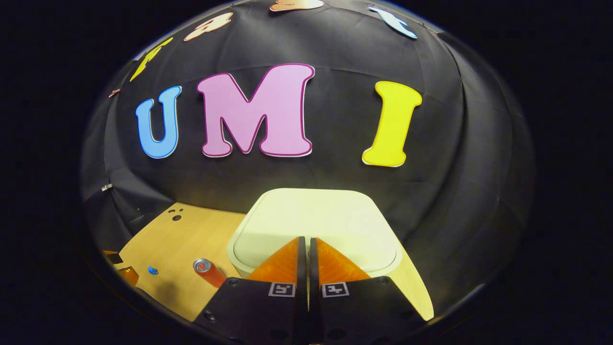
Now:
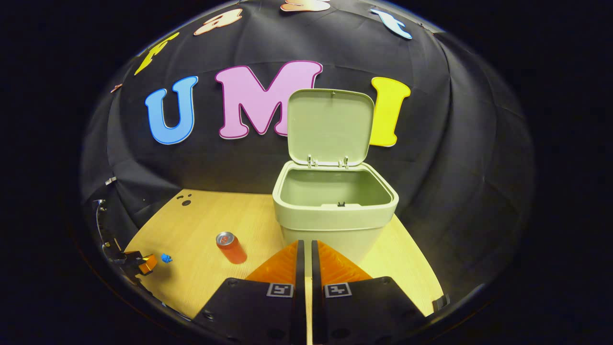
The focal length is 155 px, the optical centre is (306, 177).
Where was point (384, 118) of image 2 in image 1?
[391, 132]
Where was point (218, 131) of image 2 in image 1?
[201, 147]
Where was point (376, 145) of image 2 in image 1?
[382, 165]
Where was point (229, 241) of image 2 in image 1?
[206, 268]
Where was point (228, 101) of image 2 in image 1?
[209, 114]
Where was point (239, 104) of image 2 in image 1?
[221, 118]
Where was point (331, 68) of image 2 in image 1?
[325, 71]
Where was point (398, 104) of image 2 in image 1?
[408, 114]
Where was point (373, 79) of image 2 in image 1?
[378, 84]
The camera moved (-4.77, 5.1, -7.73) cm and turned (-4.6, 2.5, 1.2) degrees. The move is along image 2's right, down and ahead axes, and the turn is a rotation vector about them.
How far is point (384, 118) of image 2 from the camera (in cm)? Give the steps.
Match in image 1: (391, 132)
Lens distortion: too large to triangulate
Depth by eye ≈ 45.0 cm
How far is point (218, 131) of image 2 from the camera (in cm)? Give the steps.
Match in image 1: (201, 147)
Lens distortion: too large to triangulate
Depth by eye ≈ 46.4 cm
